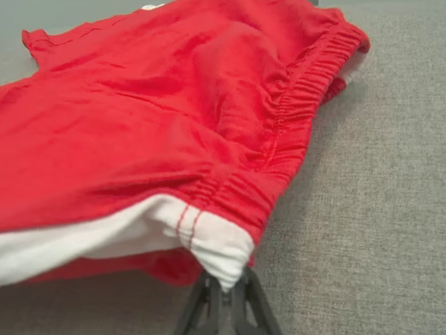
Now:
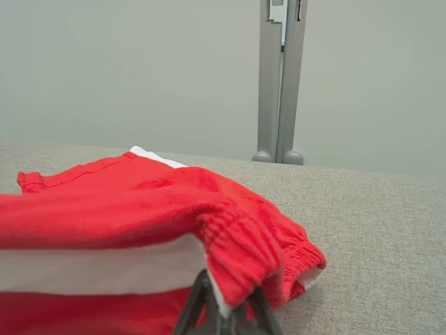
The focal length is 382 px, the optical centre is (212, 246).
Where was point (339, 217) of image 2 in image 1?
[392, 45]
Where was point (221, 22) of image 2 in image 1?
out of view
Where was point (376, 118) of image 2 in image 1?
out of view
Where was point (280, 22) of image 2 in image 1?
out of view
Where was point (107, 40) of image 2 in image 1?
out of view
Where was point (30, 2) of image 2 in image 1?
out of view
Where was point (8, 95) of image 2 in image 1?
out of view
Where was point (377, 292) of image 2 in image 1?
out of view
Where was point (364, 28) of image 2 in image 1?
out of view
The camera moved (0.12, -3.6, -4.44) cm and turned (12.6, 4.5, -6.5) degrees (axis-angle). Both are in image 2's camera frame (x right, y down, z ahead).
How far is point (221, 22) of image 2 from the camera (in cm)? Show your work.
In image 1: out of view, so can't triangulate
Estimated depth ≈ 60.0 cm
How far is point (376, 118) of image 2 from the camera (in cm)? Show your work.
In image 1: out of view, so can't triangulate
Estimated depth ≈ 62.5 cm
